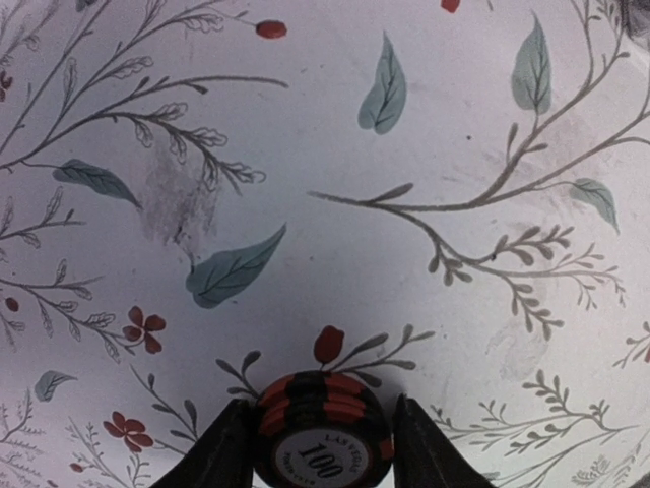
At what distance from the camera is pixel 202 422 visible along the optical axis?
9.6 centimetres

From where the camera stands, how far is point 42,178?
8.4 centimetres

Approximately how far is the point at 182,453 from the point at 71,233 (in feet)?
0.270

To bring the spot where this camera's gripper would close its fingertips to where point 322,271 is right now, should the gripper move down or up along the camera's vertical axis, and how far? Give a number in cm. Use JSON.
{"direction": "up", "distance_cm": 4.4}

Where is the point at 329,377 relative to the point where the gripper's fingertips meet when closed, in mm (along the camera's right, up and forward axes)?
(2, 14, -3)

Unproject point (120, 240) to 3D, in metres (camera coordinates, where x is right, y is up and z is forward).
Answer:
(-0.057, 0.000, 0.087)

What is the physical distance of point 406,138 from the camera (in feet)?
0.267

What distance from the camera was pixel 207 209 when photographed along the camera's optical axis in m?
0.085

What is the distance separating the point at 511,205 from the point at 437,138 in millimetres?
27

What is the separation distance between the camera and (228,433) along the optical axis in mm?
72

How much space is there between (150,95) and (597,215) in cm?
13.5

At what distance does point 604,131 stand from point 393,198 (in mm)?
74

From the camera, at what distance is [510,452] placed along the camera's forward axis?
0.097 m

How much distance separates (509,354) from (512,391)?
15 mm

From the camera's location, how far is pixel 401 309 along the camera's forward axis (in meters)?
0.088

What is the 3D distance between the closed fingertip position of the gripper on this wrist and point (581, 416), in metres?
0.100

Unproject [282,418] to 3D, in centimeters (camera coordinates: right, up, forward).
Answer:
(-1.0, -4.5, 8.0)

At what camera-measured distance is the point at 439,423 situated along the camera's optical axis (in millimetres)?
94

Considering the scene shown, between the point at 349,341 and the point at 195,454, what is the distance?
0.049 m

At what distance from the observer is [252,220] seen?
85mm

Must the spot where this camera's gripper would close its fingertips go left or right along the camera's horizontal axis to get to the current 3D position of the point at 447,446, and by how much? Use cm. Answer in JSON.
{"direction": "right", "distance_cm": 2.8}

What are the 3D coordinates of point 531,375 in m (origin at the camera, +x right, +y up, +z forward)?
(0.067, -0.044, 0.092)
